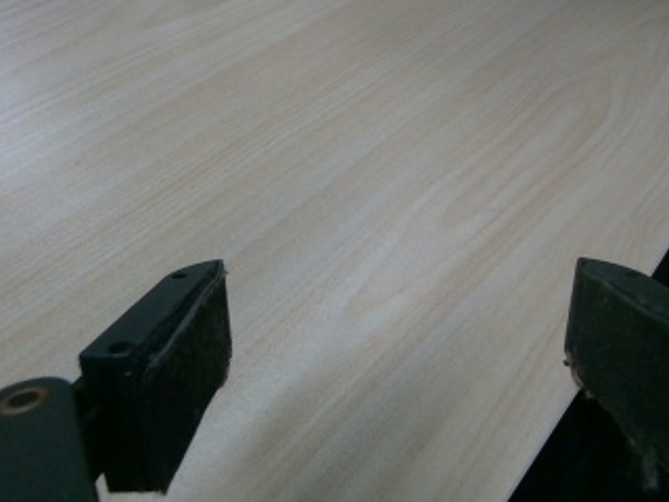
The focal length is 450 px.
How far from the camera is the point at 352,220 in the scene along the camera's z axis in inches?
6.57

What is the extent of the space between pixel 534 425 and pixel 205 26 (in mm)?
231

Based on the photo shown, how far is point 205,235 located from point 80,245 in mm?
41

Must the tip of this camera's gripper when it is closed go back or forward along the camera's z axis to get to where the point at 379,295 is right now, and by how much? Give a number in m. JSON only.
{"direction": "forward", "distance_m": 0.038}

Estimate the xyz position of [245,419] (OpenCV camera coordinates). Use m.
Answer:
(-0.024, 0.047, 0.127)

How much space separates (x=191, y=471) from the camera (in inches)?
4.70

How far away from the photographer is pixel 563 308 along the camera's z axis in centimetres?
14.9

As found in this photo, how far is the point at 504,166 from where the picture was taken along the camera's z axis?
186 millimetres

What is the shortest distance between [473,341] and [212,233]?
96mm

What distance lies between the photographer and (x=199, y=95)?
202 mm

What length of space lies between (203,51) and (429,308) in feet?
0.542

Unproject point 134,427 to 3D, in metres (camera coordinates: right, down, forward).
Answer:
(-0.029, 0.026, 0.067)

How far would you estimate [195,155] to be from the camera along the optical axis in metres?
0.182

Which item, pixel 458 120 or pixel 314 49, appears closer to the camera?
pixel 458 120

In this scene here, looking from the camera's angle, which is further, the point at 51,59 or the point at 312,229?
the point at 51,59

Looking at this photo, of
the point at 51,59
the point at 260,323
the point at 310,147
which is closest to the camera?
the point at 260,323

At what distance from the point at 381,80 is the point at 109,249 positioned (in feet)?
0.457

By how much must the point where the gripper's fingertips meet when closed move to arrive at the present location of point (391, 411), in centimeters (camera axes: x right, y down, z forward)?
(-0.1, 4.0, 1.8)

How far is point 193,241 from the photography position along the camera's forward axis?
159 mm

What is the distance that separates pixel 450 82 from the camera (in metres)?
0.216

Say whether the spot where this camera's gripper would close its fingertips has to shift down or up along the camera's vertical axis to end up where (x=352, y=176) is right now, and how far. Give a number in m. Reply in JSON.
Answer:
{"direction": "up", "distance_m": 0.036}

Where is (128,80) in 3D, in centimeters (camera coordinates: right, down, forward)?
(-9.1, -7.6, 20.5)

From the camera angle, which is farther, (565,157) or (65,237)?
(565,157)

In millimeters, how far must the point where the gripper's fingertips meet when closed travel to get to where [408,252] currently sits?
50

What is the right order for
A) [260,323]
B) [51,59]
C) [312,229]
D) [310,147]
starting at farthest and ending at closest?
[51,59], [310,147], [312,229], [260,323]

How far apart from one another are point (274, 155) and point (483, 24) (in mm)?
154

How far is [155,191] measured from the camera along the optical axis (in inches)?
6.73
